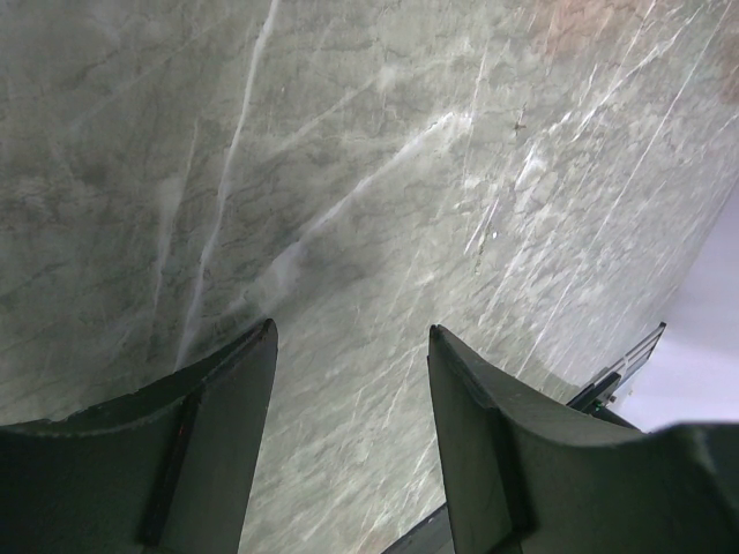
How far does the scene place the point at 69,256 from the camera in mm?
101

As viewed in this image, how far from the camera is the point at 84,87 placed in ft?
0.29

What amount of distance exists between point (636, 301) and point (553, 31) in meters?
0.43

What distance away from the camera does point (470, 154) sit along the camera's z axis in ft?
0.59

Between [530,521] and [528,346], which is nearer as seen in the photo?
[530,521]

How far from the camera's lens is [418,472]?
1.007ft

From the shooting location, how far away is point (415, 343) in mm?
222

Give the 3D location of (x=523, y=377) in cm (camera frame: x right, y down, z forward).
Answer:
(12.6, 7.9, 36.3)

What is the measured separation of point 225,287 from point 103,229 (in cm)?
3.8

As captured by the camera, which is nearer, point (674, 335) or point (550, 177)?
point (550, 177)

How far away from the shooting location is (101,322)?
0.11 m

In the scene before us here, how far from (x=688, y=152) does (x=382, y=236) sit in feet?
1.17

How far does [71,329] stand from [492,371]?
0.10 m

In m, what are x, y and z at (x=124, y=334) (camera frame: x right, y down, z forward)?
(-0.064, 0.014, 0.118)

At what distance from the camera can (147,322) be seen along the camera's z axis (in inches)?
4.76

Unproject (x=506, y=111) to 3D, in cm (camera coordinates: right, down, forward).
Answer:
(5.6, -6.9, 18.3)

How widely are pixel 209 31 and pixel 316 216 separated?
0.06m

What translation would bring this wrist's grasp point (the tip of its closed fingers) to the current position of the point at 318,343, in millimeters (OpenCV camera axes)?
(-13, 7, 23)

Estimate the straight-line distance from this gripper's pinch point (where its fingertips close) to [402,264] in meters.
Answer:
0.05

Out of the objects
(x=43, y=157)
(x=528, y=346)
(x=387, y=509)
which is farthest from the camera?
(x=528, y=346)

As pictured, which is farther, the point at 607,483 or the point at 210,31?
the point at 210,31

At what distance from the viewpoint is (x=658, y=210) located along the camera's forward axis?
40.3 cm

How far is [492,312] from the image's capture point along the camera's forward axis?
265mm

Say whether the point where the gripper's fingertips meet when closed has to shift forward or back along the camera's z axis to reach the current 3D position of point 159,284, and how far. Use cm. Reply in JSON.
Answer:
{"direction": "back", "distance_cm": 3.1}

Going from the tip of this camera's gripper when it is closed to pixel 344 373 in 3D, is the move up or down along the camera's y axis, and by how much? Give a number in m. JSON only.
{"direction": "down", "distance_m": 0.022}

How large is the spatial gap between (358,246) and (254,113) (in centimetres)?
6.3

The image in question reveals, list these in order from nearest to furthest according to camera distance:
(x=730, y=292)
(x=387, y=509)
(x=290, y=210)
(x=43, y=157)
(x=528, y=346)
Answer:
(x=43, y=157) → (x=290, y=210) → (x=387, y=509) → (x=528, y=346) → (x=730, y=292)
